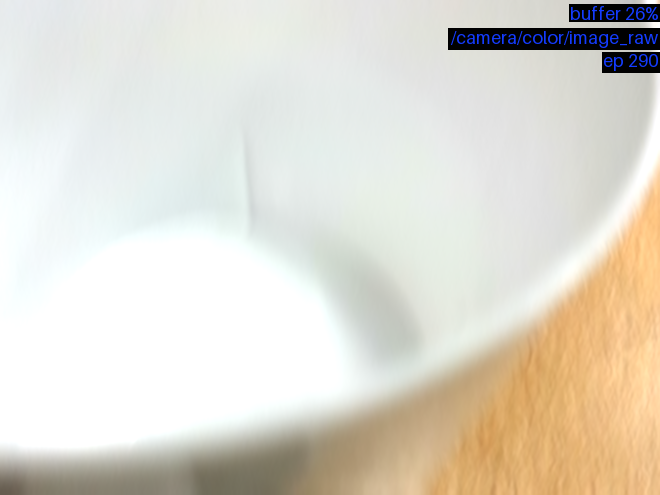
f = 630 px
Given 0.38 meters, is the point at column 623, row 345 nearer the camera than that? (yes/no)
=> Yes.
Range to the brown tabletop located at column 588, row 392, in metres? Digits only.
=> 0.201
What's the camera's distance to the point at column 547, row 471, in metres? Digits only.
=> 0.185
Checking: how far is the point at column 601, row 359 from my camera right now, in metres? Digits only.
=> 0.208
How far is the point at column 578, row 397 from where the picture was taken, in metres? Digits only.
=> 0.199
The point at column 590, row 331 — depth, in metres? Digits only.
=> 0.214
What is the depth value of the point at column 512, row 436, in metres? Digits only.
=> 0.192
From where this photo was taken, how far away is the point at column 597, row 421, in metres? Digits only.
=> 0.195
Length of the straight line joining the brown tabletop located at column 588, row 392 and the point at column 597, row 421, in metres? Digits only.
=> 0.009
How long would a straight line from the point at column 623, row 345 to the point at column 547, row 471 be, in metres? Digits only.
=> 0.054
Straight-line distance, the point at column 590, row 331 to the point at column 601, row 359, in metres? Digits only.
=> 0.011
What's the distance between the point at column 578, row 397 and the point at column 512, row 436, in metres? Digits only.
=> 0.026
